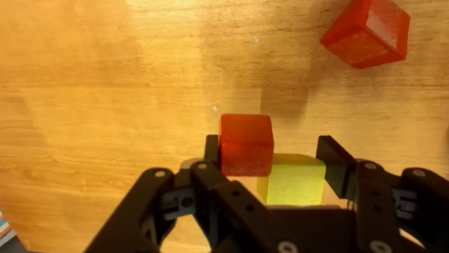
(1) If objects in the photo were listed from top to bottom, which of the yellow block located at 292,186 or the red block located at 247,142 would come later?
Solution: the yellow block
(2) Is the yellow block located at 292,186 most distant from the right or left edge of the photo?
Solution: left
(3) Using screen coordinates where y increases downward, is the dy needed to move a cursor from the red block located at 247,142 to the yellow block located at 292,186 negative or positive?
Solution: positive
